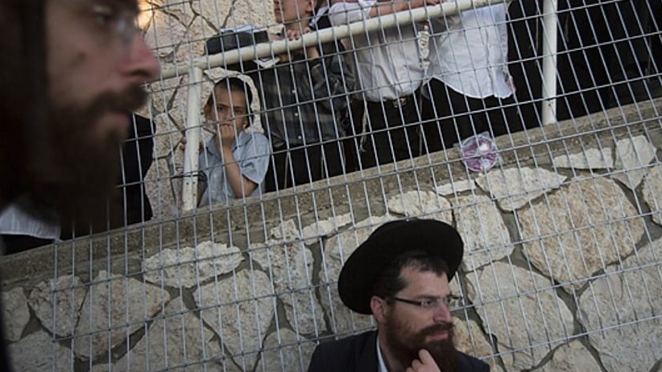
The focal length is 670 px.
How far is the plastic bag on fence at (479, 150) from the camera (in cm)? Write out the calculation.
Endpoints: (472, 135), (486, 172)
Physical size ~ 16.7 cm
Apparent size = sqrt((486 - 472)**2 + (172 - 135)**2) = 40 px
Depth = focal length * physical size / apparent size = 670 * 16.7 / 40 = 279.7 cm
